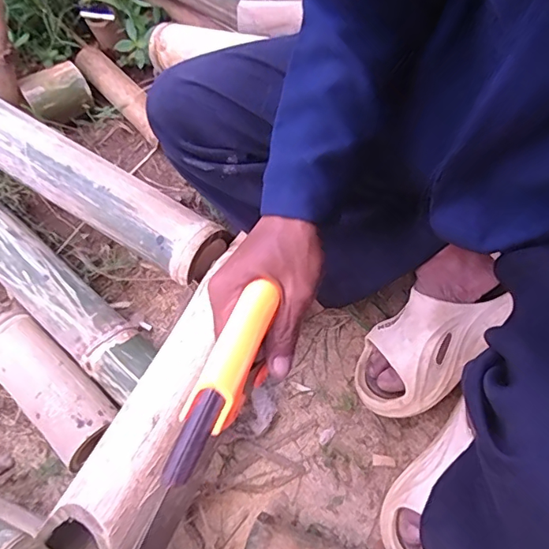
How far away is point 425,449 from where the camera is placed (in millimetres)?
586

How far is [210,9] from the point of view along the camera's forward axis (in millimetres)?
793

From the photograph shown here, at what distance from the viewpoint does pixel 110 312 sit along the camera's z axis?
63.0 cm

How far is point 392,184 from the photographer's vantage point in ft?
1.690

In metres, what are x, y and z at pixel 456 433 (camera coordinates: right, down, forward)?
(0.195, 0.169, 0.533)

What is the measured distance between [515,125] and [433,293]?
0.300 m

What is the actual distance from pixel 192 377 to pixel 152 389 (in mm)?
41

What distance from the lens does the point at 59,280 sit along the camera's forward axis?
25.11 inches

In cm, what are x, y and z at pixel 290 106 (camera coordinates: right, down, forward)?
(1.2, -12.6, 36.1)

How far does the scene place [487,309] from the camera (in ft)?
1.829

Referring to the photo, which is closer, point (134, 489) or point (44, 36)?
point (134, 489)

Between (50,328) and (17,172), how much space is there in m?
0.204

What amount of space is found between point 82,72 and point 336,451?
2.285ft

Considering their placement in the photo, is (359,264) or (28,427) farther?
(28,427)

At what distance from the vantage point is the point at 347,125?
0.358 metres

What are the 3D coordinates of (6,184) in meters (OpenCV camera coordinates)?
(-0.400, -0.135, 0.749)

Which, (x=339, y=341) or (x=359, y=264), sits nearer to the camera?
(x=359, y=264)

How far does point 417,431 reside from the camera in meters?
0.596

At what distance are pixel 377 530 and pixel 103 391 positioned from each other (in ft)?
1.142

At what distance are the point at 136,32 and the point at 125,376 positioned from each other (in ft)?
1.772

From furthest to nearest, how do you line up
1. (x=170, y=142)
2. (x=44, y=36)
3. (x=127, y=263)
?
(x=44, y=36), (x=127, y=263), (x=170, y=142)

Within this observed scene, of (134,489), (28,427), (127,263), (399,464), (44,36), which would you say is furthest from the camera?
(44,36)

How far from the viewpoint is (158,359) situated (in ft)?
1.735
